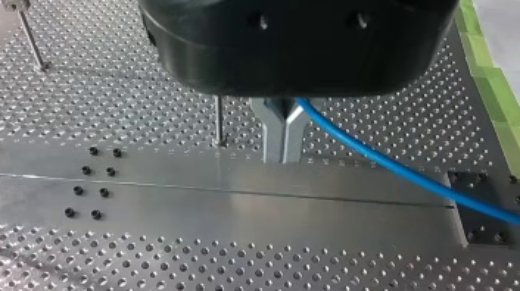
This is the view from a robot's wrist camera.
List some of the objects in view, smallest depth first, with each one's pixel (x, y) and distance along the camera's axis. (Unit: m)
1. thin metal rod: [220, 140]; 0.585 m
2. thin metal rod: [39, 60]; 0.666 m

